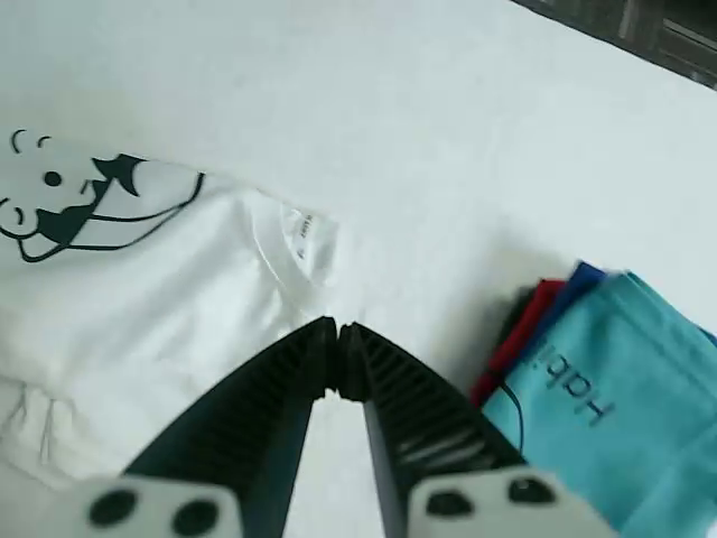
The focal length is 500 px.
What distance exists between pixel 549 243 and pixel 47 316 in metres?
0.331

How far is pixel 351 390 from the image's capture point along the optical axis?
128mm

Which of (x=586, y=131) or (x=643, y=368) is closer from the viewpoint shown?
(x=643, y=368)

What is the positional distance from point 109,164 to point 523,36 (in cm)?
31.3

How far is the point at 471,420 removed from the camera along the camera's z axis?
0.097m

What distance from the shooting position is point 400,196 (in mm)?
352

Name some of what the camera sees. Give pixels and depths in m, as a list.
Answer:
- blue shirt [578, 278]: 0.295 m
- teal shirt [606, 370]: 0.283 m
- red shirt [521, 330]: 0.315 m

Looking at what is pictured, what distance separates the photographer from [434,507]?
0.075 m

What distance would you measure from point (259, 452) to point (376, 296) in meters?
0.251

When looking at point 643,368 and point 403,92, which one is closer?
point 643,368

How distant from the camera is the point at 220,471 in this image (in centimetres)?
8.4

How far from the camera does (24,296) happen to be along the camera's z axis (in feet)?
0.981

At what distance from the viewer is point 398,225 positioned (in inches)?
13.70

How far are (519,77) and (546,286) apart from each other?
0.168m

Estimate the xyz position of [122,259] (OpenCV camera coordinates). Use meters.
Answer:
(-0.152, -0.006, 0.313)

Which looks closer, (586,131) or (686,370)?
(686,370)

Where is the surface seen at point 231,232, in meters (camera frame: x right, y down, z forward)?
(-0.089, -0.024, 0.326)

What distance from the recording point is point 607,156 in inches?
15.22
